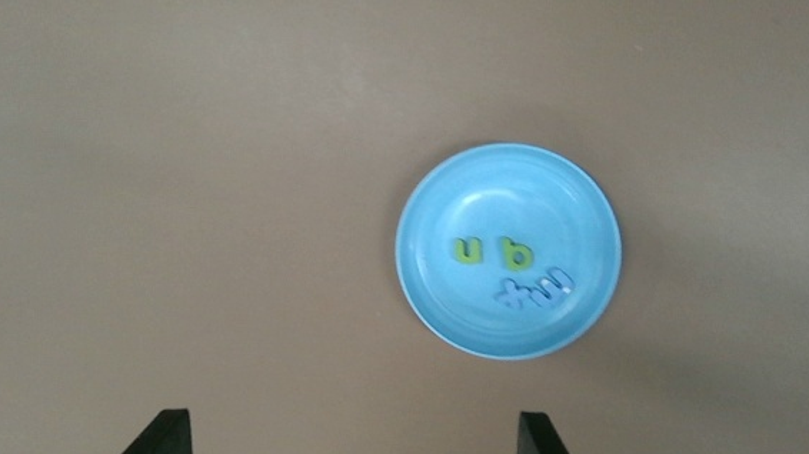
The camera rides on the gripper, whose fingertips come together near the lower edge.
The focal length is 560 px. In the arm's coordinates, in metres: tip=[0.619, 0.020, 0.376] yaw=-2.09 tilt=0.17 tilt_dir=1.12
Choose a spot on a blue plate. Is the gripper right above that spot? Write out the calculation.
Blue plate: at (498, 189)
Going straight down, the gripper lands at: (445, 260)
Gap right in the picture ≈ 0.049 m
Gap up in the picture ≈ 0.067 m
Picture right, in the arm's axes = (cos(yaw), sin(yaw)) = (cos(-2.09), sin(-2.09)) = (-0.496, -0.868)
Picture up, in the arm's axes = (-sin(yaw), cos(yaw)) = (0.868, -0.496)
Move = gap right × picture right + gap up × picture up = 0.049 × (-0.496, -0.868) + 0.067 × (0.868, -0.496) = (0.034, -0.076) m
Goal = tip + move = (0.619, 0.020) + (0.034, -0.076) = (0.653, -0.056) m
Length of the move = √(0.034² + (-0.076)²) = 0.083 m
Lined up (within 0.02 m)? 0.083 ≥ 0.02, so no
